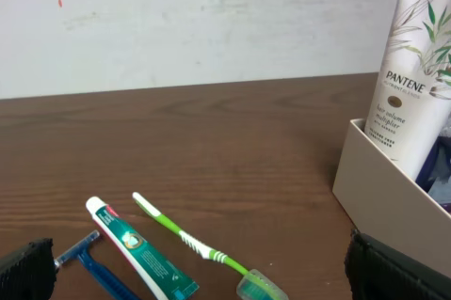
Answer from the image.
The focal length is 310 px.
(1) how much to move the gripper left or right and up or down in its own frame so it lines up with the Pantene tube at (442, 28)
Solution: 16.2 centimeters right, then 5.3 centimeters up
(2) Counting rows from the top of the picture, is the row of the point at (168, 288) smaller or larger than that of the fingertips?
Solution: larger
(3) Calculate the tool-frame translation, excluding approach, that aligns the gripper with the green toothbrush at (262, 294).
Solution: 5.4 centimeters right, then 13.6 centimeters down
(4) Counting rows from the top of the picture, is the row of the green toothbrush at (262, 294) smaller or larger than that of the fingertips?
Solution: larger
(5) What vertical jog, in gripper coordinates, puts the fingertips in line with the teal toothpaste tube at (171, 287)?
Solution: 14.3 centimeters down
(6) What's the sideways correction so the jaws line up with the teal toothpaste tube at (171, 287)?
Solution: 1.7 centimeters left
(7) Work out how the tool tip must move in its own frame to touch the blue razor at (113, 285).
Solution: 6.7 centimeters left, then 14.9 centimeters down, then 10.8 centimeters forward
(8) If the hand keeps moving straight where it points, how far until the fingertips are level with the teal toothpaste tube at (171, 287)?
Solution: 10.1 centimeters
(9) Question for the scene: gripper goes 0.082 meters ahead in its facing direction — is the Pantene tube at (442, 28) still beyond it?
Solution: yes
